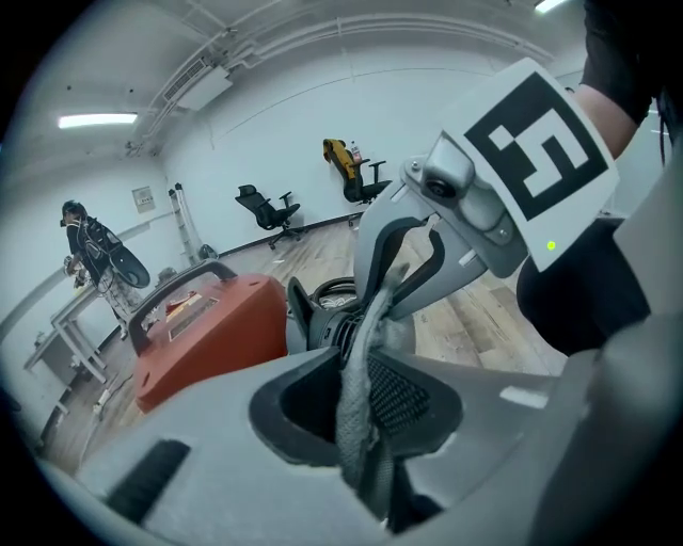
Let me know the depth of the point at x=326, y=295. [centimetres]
81
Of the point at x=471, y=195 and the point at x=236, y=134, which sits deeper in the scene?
point at x=236, y=134
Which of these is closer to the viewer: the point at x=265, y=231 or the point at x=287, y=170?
point at x=287, y=170
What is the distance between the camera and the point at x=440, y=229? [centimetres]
10
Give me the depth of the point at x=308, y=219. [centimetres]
264
